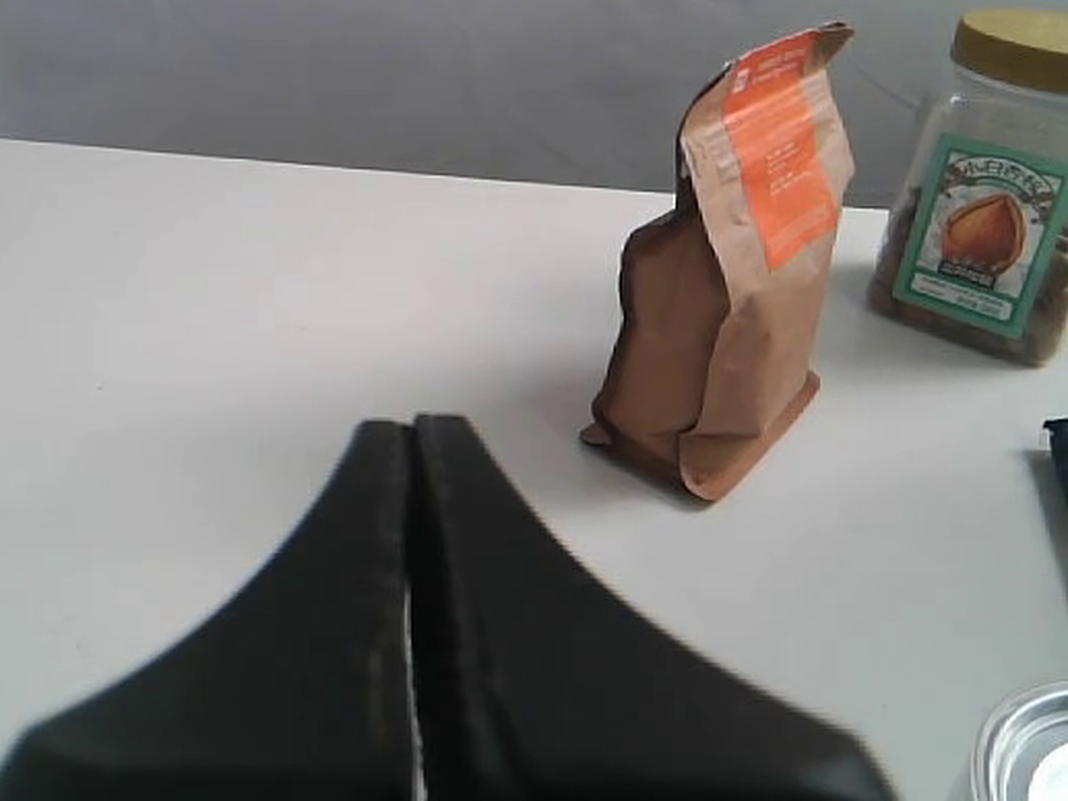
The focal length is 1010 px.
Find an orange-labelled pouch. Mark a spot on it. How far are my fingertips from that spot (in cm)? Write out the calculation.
Where the fingertips would meet: pixel (417, 532), depth: about 12.0 cm
Orange-labelled pouch: pixel (728, 277), depth: about 35.9 cm
Ahead = object depth - fingertip depth = 35.9 - 12.0 = 23.9 cm
Right of the fingertips: about 11.3 cm
Down from the fingertips: about -2.6 cm
Distance = sqrt(ahead^2 + right^2 + down^2) = sqrt(23.9^2 + 11.3^2 + (-2.6)^2) = 26.6 cm
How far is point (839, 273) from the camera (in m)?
0.57
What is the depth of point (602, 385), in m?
0.46
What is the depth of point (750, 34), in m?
0.82
